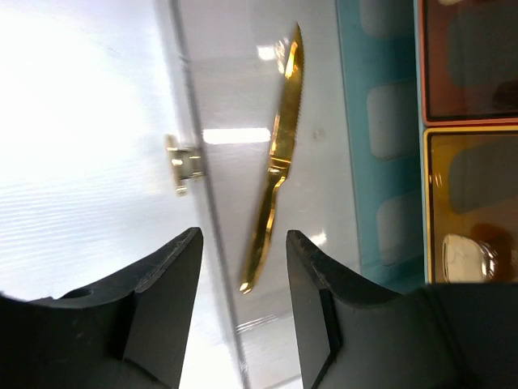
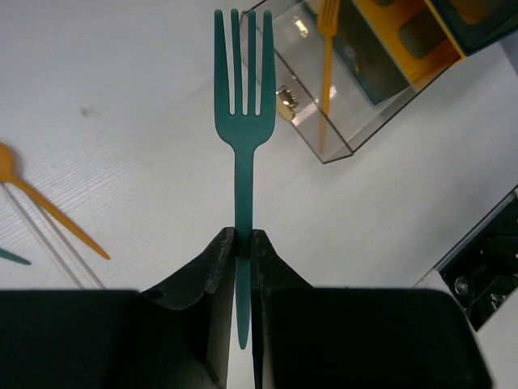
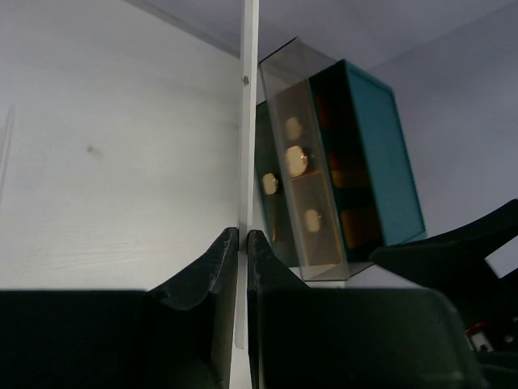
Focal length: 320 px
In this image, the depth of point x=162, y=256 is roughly 45.7cm.
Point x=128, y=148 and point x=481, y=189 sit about 71.3cm from each other.
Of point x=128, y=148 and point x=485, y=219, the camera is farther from point x=128, y=148.
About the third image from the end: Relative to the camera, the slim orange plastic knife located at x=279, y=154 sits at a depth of 25.2cm.
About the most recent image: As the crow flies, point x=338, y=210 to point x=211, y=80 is 34.4cm.
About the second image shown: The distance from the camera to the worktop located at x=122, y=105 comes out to 37.2cm.
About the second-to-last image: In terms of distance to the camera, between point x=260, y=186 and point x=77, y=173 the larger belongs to point x=260, y=186.
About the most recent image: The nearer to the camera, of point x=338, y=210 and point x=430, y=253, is point x=430, y=253.
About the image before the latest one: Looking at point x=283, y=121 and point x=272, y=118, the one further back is point x=283, y=121.
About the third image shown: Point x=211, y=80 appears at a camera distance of 61.1cm.
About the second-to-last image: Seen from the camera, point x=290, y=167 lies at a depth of 42.2cm.
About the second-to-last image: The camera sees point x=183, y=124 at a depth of 38.9cm.
